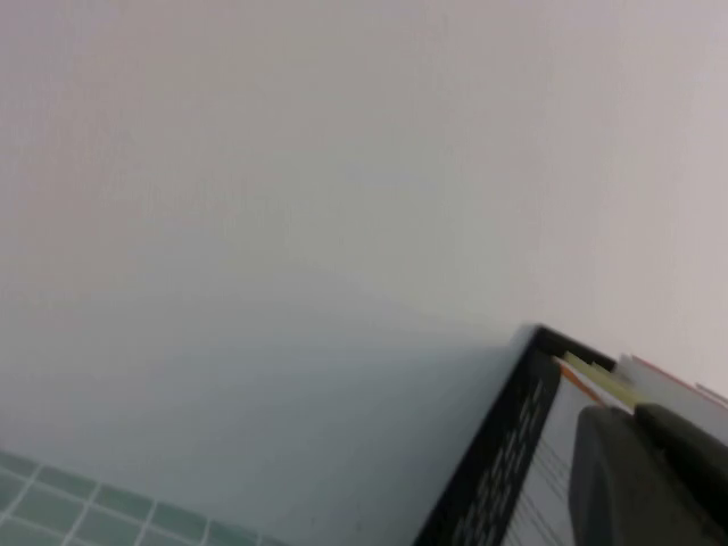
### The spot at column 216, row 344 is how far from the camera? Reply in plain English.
That's 22.0 inches.

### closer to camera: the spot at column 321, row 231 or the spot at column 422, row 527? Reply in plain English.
It's the spot at column 321, row 231.

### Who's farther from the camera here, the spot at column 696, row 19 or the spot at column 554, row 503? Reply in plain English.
The spot at column 696, row 19 is the farther one.

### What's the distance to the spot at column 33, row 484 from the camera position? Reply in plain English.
I'd estimate 22.2 inches.

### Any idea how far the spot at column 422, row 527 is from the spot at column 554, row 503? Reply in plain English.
About 8.2 inches apart.

